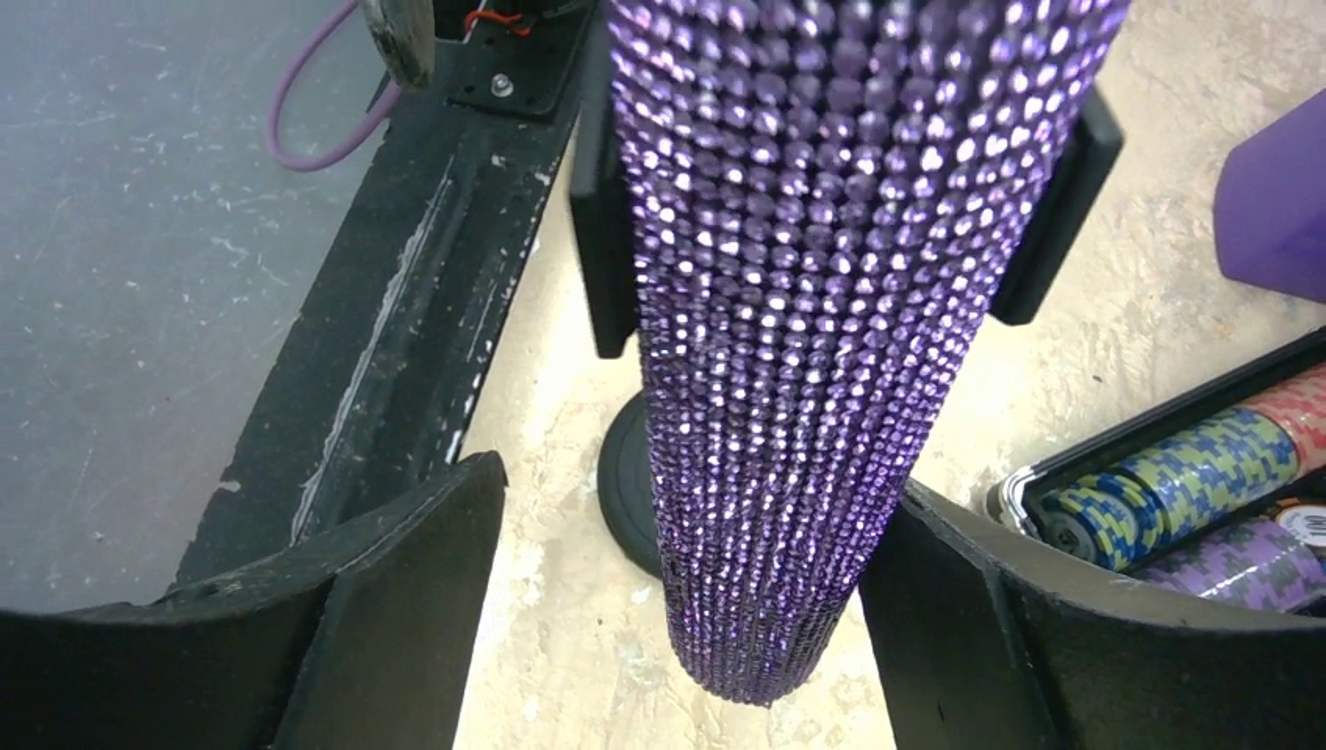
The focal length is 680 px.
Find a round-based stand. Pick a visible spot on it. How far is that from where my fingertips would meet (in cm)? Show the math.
Where the fingertips would meet: pixel (666, 504), depth: about 14.8 cm
Round-based stand: pixel (623, 453), depth: about 33.3 cm
Forward = object depth - fingertip depth = 33.3 - 14.8 = 18.5 cm
Right of the fingertips: about -2.4 cm
Down from the fingertips: about 0.8 cm
Distance = sqrt(forward^2 + right^2 + down^2) = sqrt(18.5^2 + (-2.4)^2 + 0.8^2) = 18.7 cm
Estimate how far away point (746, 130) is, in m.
0.052
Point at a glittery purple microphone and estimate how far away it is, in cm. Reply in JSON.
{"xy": [845, 128], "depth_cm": 5.0}
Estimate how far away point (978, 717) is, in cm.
8.4
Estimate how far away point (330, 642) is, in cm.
7.4
